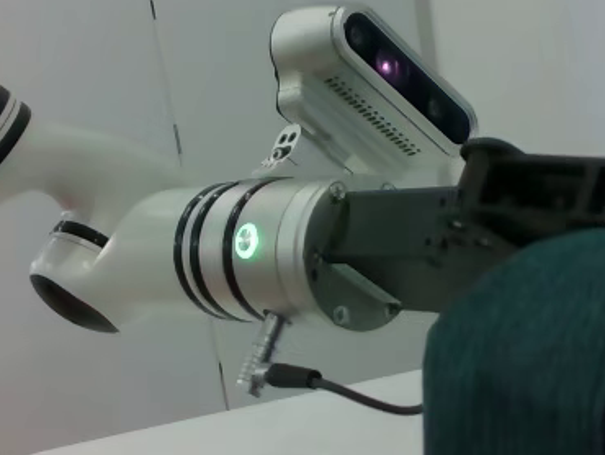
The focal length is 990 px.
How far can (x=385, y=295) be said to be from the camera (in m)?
0.33

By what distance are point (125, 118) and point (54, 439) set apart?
19.34 inches

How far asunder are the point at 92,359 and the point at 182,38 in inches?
19.31

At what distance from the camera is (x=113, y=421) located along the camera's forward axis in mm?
1500

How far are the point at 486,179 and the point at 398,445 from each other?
32.1 centimetres

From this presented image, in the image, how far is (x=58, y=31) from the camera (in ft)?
4.67

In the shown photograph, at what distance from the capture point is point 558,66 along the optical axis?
1.00 m

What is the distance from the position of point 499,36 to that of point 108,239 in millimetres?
820

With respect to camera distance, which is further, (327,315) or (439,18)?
(439,18)

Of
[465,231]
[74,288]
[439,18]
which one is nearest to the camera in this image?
[465,231]

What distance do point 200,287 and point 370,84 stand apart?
0.324ft

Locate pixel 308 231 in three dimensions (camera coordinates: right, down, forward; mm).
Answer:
(2, 1, 323)

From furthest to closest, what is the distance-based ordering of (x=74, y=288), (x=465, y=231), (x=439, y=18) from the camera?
1. (x=439, y=18)
2. (x=74, y=288)
3. (x=465, y=231)

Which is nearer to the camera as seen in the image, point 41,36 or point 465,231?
point 465,231

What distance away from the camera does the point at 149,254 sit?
392 mm

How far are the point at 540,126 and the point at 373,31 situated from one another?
744 mm

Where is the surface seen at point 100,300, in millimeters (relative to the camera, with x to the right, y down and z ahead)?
(-85, 31, 422)

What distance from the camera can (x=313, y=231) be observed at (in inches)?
12.78

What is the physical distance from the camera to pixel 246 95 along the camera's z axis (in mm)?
1443

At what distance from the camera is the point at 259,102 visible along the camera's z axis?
144.5 centimetres

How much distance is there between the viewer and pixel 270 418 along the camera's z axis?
2.083 feet

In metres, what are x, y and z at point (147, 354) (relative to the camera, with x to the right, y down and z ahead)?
(-0.231, 0.190, 1.490)

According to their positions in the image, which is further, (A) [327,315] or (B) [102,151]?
(B) [102,151]
